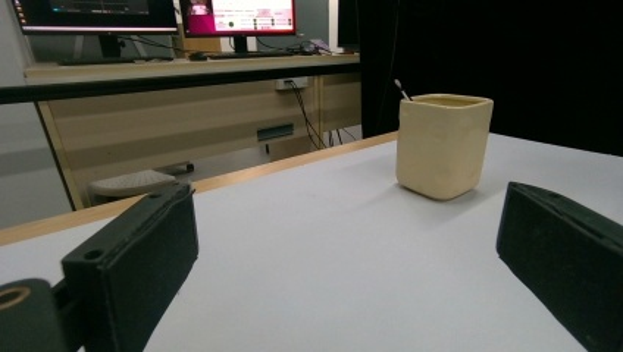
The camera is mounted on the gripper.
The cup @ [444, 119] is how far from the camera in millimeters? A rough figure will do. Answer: 328mm
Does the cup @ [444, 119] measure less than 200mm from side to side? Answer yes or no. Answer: yes
